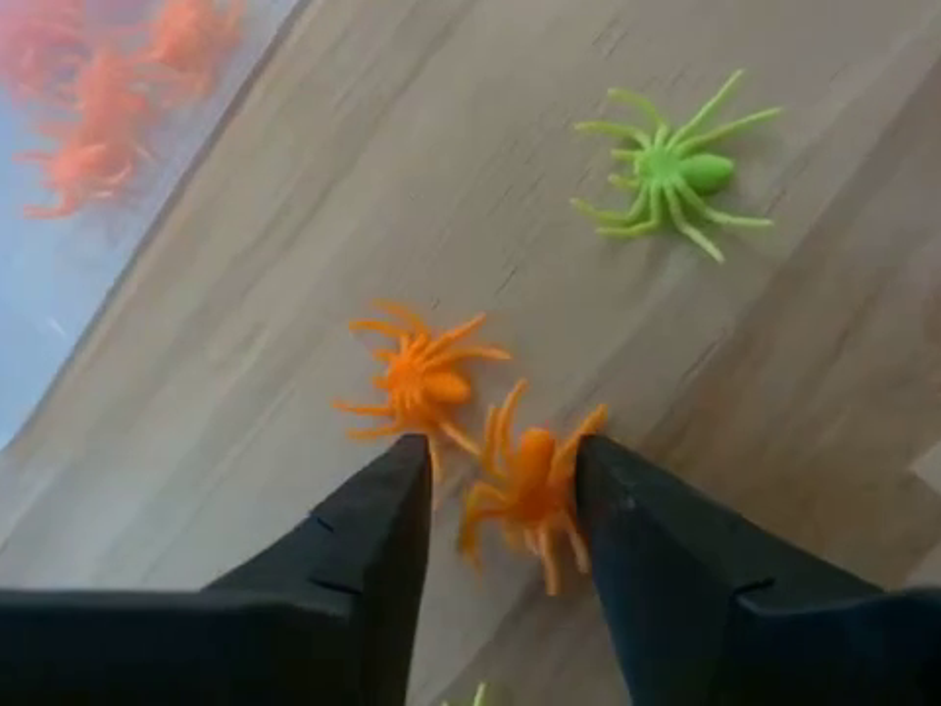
(1) Suppose the orange spider located at [524, 489] is centered in the frame; which way should the camera turn to center the lime-green spider located at [675, 175] instead, right or left?
Solution: right
(2) To help someone find the lime-green spider located at [675, 175], should I tell them to look left of the orange spider located at [524, 489] in the image?
Solution: no
